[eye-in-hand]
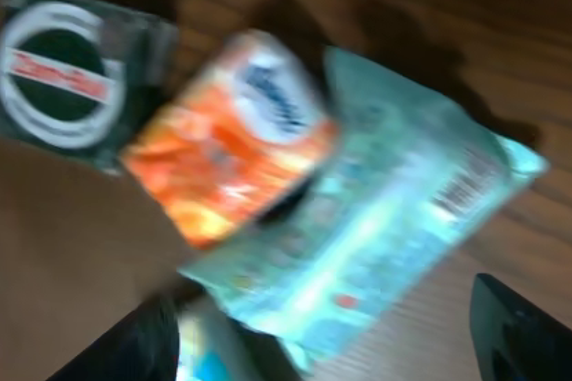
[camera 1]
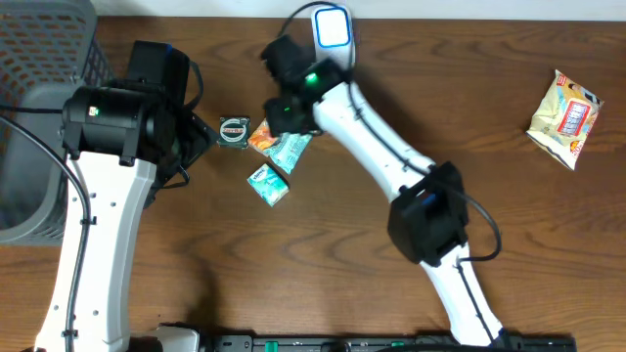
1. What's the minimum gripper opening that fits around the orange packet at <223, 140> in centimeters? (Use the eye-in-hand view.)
7.3
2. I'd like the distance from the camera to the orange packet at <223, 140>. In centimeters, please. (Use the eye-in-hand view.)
15.9
